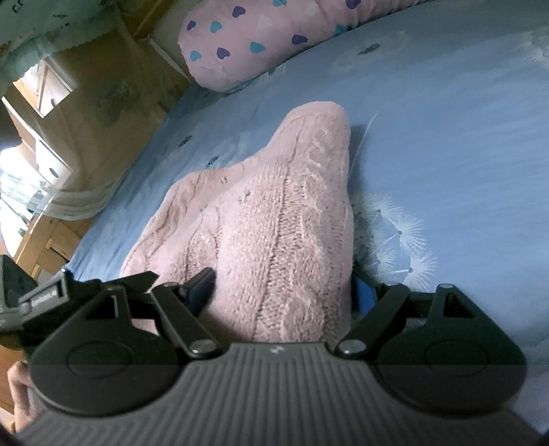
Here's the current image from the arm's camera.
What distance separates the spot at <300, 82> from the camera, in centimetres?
45.6 centimetres
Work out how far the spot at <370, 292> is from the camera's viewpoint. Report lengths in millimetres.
96 millimetres
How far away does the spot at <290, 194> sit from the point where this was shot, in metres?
0.128 metres
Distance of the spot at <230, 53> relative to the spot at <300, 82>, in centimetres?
33.3 centimetres
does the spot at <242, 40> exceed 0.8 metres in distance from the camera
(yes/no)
No
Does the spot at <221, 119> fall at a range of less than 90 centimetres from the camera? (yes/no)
Yes
